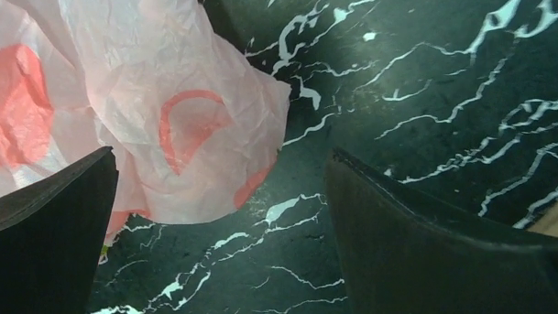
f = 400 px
How much reach is still needed along the approach axis to get level with the bag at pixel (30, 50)? A rough figure will do.

Around 6 centimetres forward.

Please report the left/right offset of the bag from the gripper. A rough figure will do.

Close to 8 centimetres left.

